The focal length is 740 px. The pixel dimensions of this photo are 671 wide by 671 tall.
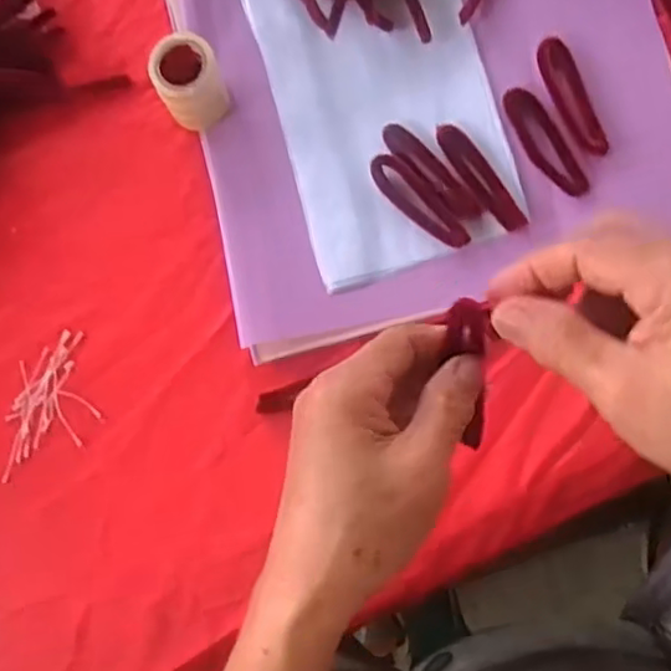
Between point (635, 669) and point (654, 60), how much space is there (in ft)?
1.058

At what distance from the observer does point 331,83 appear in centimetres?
46.0

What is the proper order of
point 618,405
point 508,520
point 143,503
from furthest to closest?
point 143,503 → point 508,520 → point 618,405

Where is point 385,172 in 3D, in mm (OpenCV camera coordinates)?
(29, -87, 436)

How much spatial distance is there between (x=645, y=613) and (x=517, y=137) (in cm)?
29.0

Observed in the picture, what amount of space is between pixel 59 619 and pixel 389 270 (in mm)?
273

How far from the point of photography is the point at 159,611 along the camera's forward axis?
40.5 centimetres

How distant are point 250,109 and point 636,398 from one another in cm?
30.3

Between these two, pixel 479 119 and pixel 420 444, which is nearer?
pixel 420 444

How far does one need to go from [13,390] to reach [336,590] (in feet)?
0.917

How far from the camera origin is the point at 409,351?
29.6 cm

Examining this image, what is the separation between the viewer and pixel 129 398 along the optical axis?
17.44 inches

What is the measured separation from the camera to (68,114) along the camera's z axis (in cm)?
47.8

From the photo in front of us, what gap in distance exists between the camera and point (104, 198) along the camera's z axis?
0.470 meters

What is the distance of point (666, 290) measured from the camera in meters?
0.247

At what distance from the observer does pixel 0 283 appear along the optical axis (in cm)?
47.2

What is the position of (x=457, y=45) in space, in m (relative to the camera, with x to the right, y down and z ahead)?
(0.070, -0.158, 0.447)

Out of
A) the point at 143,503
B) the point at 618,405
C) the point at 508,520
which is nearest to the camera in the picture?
the point at 618,405

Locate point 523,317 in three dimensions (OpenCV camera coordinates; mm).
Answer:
(71, -5, 281)

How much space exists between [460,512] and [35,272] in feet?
0.960

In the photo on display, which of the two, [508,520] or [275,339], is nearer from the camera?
[508,520]

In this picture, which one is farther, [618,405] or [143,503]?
[143,503]

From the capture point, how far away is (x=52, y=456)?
439 millimetres
